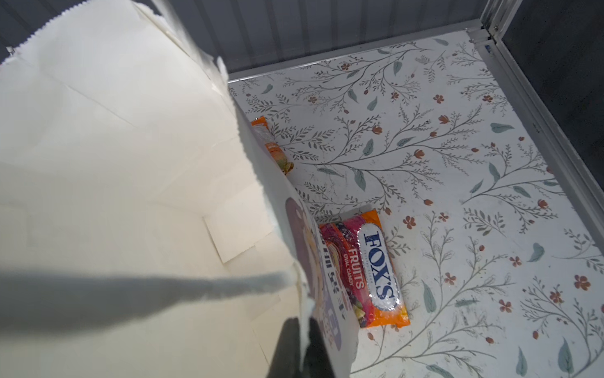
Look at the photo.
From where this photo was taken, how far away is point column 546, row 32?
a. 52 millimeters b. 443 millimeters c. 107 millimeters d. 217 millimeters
b
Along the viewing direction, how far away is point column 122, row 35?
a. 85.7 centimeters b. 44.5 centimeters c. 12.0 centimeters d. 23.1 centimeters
c
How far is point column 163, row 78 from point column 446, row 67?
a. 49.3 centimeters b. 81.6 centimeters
a
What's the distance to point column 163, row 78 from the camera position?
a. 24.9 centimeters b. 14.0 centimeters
b
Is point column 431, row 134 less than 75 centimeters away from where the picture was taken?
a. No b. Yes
b
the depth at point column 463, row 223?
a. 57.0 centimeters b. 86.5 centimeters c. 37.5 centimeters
c
